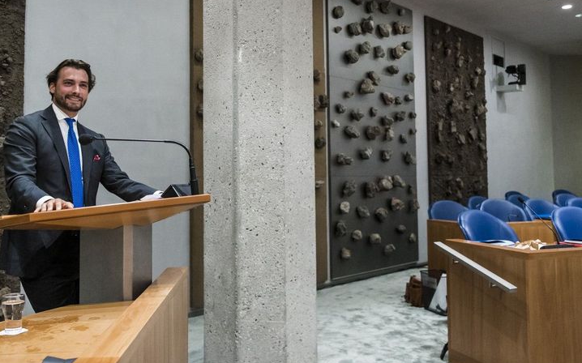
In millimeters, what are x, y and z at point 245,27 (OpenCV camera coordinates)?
(-251, -835, 2827)

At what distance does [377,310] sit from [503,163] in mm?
5432

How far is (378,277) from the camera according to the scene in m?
6.27

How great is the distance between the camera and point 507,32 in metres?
9.02

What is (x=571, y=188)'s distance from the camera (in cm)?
1067

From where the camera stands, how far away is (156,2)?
417 centimetres

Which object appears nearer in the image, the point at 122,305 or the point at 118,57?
the point at 122,305

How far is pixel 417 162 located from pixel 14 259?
234 inches

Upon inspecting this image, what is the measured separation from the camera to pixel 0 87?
324 centimetres

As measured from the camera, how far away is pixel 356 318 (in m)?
4.23

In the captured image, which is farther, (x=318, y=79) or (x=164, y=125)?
(x=318, y=79)

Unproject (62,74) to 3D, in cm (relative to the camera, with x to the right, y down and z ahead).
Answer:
(-88, -41, 197)

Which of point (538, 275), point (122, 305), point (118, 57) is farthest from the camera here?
point (118, 57)

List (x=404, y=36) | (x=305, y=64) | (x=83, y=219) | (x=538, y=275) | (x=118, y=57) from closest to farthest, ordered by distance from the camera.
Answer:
1. (x=83, y=219)
2. (x=538, y=275)
3. (x=305, y=64)
4. (x=118, y=57)
5. (x=404, y=36)

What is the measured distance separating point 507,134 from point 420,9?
3059 mm

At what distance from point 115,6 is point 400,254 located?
453 cm

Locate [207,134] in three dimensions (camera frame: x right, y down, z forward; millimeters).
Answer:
(-480, -271, 2958)

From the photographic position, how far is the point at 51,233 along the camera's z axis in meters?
1.85

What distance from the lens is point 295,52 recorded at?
2952 millimetres

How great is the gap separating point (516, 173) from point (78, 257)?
874 centimetres

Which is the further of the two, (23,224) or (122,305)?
(122,305)

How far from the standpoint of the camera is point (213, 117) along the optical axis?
293 centimetres

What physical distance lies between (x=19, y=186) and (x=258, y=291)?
143 cm
